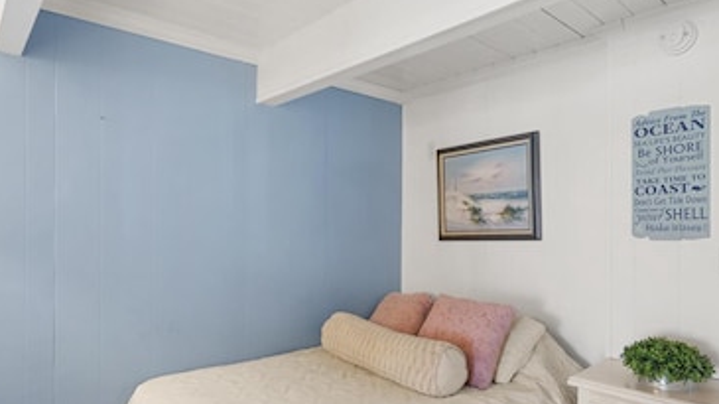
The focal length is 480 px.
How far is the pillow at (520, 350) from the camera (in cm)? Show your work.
Endpoints: (535, 319), (498, 384)
True size ≈ 36.3 cm
Size in pixels = sqrt((535 - 498)^2 + (384 - 319)^2) = 75 px
Depth = focal length * true size / size in pixels = 480 * 36.3 / 75 = 232.3 cm
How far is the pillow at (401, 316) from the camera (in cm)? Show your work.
Endpoints: (371, 313), (428, 312)
True size ≈ 33.4 cm
Size in pixels = sqrt((428 - 371)^2 + (313 - 312)^2) = 57 px
Depth = focal length * true size / size in pixels = 480 * 33.4 / 57 = 281.3 cm
